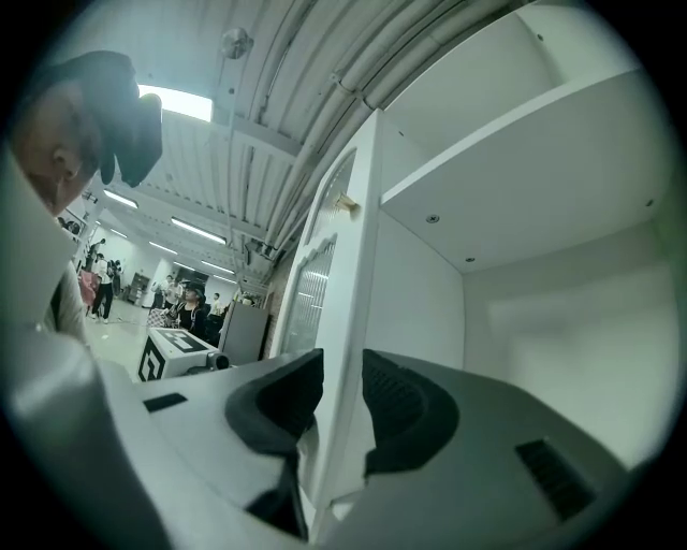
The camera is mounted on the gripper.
Prompt: Compare the spot at (x=412, y=313) with the spot at (x=339, y=389): which one is closer to the camera? Use a full sentence.
Response: Looking at the spot at (x=412, y=313) and the spot at (x=339, y=389), what sits nearer the lens is the spot at (x=339, y=389).

Prompt: Is the distance from the camera to the spot at (x=279, y=190) greater than the distance to the spot at (x=413, y=218)? Yes or no?
Response: yes

Prompt: Which of the spot at (x=248, y=348) and the spot at (x=269, y=365) is at the greater distance from the camera? Use a full sentence.
Response: Of the spot at (x=248, y=348) and the spot at (x=269, y=365), the more distant from the viewpoint is the spot at (x=248, y=348).

